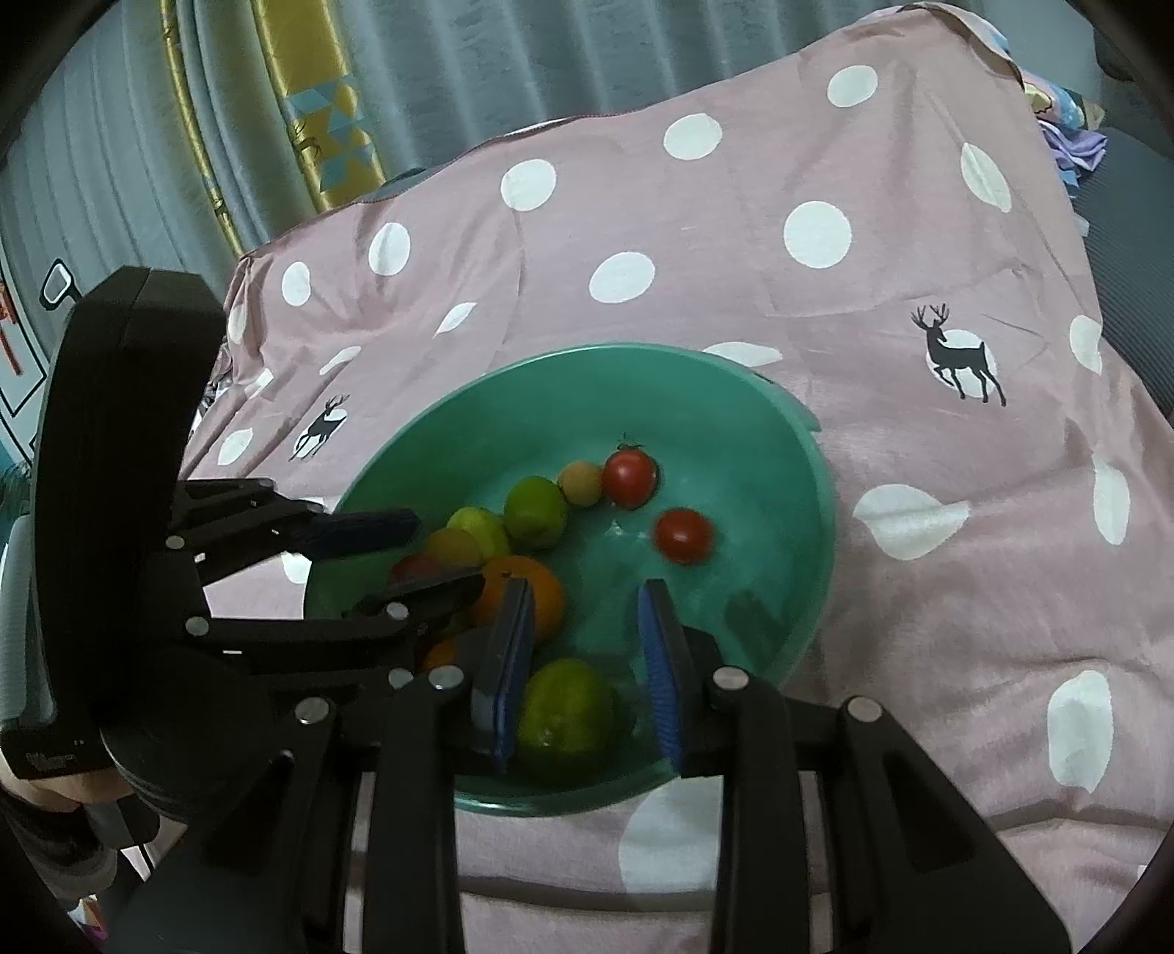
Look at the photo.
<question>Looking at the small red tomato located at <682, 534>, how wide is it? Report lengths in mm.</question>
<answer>It's about 28 mm across.</answer>
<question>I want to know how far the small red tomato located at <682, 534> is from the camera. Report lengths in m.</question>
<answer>Approximately 0.198 m.</answer>
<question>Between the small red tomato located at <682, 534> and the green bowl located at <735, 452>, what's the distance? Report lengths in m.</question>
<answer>~0.044 m</answer>
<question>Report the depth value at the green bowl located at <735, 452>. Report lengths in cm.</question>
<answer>19.6 cm.</answer>
